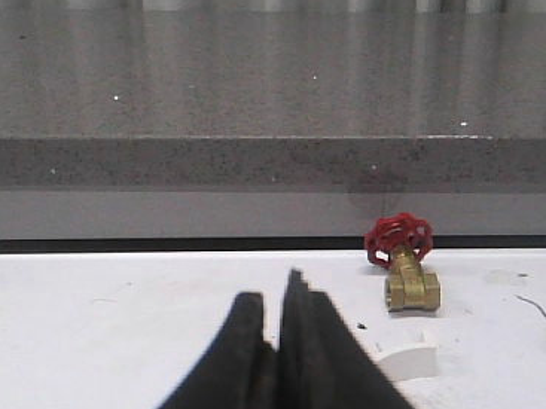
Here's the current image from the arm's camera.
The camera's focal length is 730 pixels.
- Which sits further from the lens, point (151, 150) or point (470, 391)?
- Point (151, 150).
